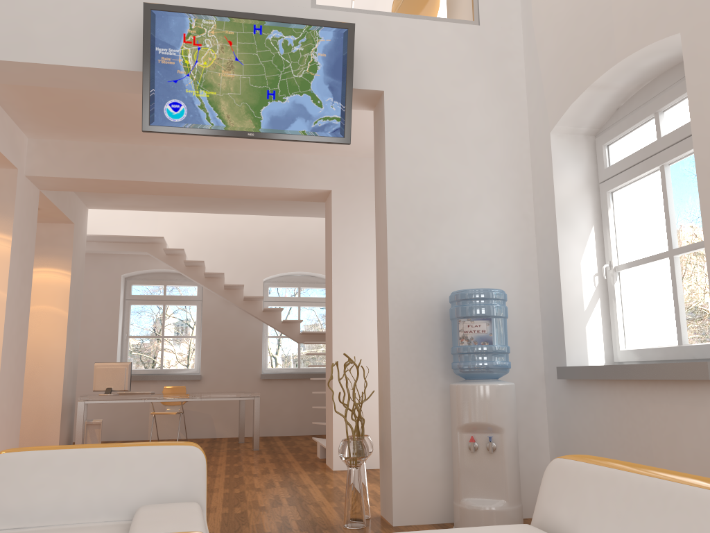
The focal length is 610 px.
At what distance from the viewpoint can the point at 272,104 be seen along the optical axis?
4.17 meters

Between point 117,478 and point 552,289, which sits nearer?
point 117,478

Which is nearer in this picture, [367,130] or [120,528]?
[120,528]

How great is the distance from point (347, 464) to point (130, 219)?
297 inches

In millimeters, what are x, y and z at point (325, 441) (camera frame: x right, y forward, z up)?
(-353, 7356, -2094)

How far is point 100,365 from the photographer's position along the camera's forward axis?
808cm

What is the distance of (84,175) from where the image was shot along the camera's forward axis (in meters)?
6.35

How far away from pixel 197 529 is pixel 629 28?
132 inches

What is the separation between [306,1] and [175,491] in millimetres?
3442

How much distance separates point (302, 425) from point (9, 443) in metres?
4.97

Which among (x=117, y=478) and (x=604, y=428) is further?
(x=604, y=428)

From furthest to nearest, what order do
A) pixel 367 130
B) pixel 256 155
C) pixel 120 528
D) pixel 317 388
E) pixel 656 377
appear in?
pixel 317 388 → pixel 256 155 → pixel 367 130 → pixel 656 377 → pixel 120 528

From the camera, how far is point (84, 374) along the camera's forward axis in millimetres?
9672

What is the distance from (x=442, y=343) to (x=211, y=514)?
2028 millimetres

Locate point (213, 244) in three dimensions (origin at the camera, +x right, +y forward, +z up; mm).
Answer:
(-2391, 10418, 370)

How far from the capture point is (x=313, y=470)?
631 cm

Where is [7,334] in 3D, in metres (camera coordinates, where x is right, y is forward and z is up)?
(-3.32, 5.88, -0.65)

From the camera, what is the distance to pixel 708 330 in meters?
5.66

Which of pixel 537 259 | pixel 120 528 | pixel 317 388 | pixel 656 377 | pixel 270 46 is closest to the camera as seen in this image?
pixel 120 528

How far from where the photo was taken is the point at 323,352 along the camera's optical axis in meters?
12.6

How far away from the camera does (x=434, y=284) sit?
4287 mm

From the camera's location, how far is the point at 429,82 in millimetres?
4555

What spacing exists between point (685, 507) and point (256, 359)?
9.01m
